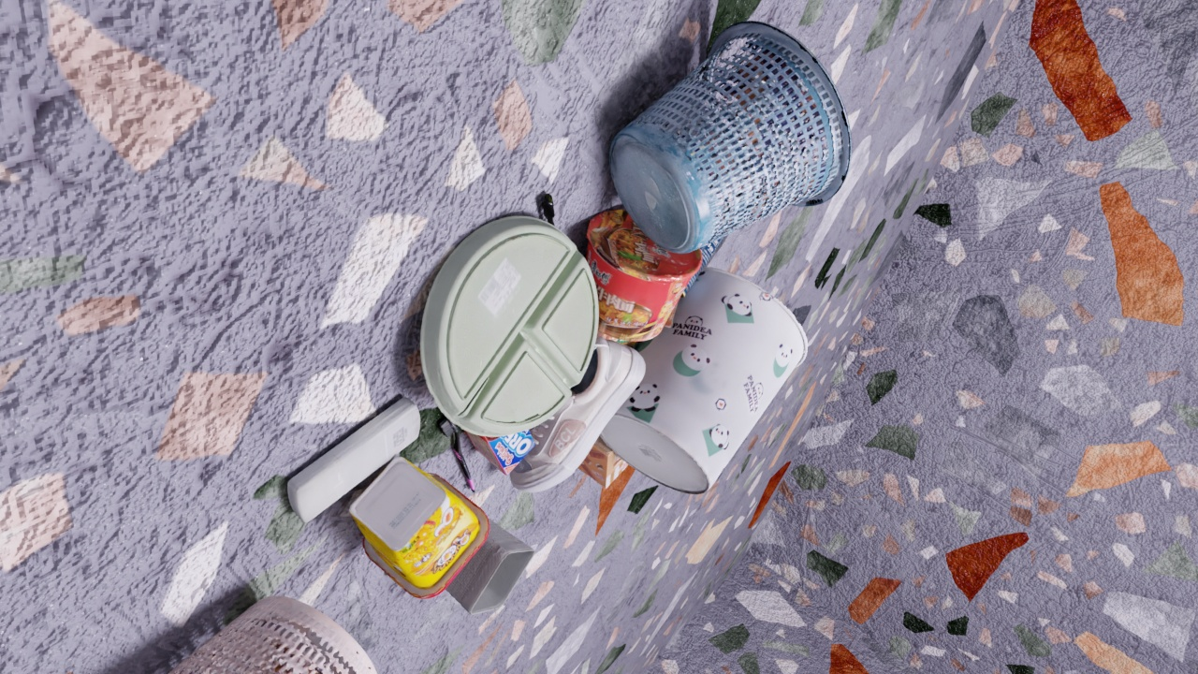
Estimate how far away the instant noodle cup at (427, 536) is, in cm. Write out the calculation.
Edge pixels: (366, 486), (462, 570)
Real size ≈ 13.4 cm
Size in the image = √((462 − 366)² + (570 − 486)²) = 128 px
Focal length ≈ 860 px
Distance from the camera = focal length × real size / size in the image = 860 × 13.4 / 128 = 90.0 cm
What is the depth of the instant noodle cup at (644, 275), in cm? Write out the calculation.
Edge pixels: (622, 207), (622, 343)
Real size ≈ 16.1 cm
Size in the image = 343 − 207 = 136 px
Distance from the camera = focal length × real size / size in the image = 860 × 16.1 / 136 = 101.8 cm
